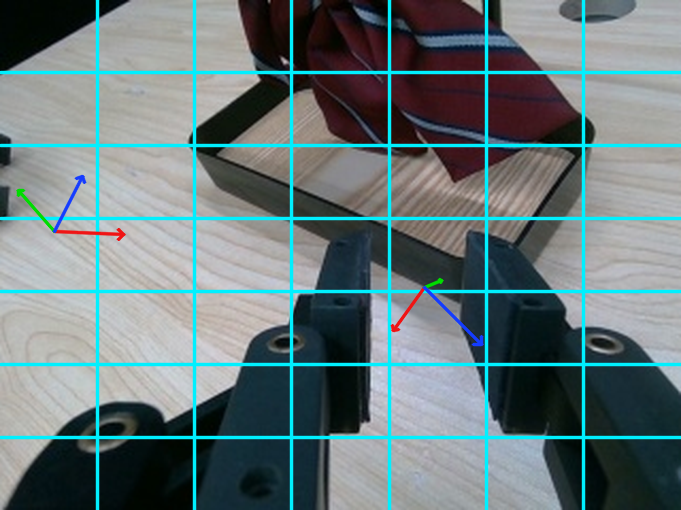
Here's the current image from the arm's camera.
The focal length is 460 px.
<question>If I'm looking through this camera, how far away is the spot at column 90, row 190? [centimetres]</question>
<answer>Around 32.2 cm</answer>
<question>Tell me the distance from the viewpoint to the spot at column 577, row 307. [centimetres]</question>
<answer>Around 16.9 cm</answer>
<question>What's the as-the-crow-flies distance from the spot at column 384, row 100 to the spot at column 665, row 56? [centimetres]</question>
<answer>Around 18.3 cm</answer>
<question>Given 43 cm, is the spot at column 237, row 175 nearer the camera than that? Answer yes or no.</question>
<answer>Yes</answer>
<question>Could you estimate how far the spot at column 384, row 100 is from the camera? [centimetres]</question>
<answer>Around 20.4 cm</answer>
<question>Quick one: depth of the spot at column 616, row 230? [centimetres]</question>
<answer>Around 18.6 cm</answer>
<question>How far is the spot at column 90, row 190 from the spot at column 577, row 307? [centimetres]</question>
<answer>Around 30.5 cm</answer>
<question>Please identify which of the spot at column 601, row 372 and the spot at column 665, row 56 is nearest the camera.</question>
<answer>The spot at column 601, row 372</answer>
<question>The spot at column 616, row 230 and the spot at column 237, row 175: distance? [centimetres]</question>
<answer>Around 18.2 cm</answer>
